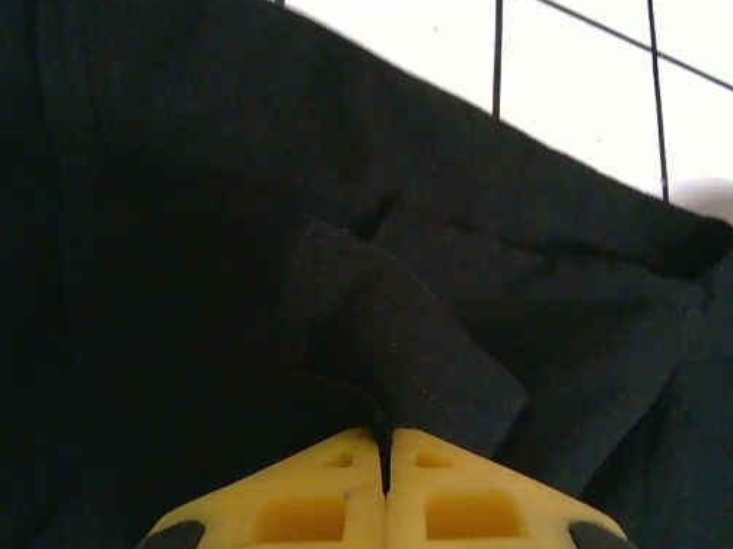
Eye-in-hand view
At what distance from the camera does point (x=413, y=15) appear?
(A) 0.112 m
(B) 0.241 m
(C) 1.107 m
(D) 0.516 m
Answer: (B) 0.241 m
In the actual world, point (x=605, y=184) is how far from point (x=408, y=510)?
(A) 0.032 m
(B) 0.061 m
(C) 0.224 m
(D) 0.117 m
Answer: (C) 0.224 m
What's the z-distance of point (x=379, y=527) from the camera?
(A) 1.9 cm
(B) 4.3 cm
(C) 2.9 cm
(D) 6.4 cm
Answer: (D) 6.4 cm
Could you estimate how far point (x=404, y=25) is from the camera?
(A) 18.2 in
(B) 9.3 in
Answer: (B) 9.3 in
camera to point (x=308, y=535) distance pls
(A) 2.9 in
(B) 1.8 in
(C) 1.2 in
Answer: (A) 2.9 in
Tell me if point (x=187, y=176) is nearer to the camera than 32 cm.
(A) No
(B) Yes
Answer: (B) Yes
